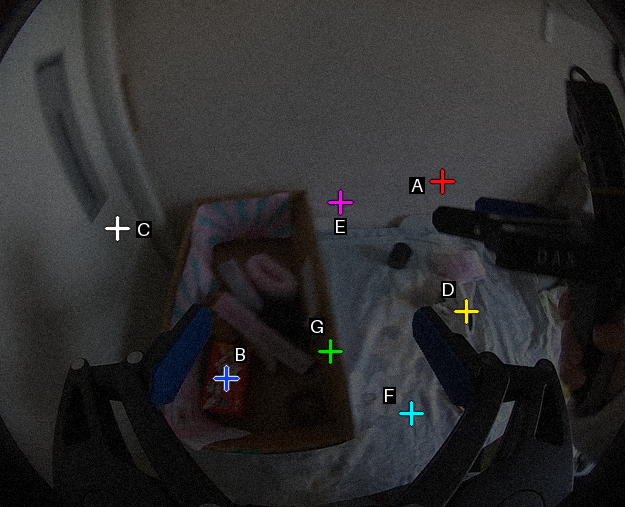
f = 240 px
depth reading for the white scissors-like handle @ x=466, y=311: 286 millimetres
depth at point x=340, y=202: 377 millimetres
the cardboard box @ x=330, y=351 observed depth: 202 millimetres
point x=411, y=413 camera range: 224 millimetres
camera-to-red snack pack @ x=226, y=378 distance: 219 millimetres
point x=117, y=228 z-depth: 233 millimetres
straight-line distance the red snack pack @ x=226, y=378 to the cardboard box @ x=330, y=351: 122 millimetres
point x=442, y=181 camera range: 360 millimetres
